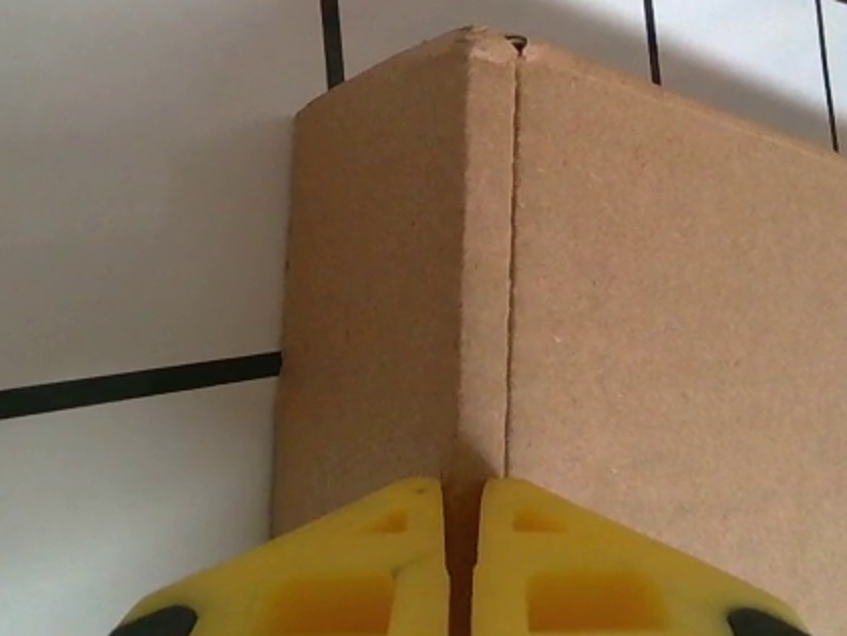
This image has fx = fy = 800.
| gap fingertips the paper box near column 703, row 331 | 2.0 in |
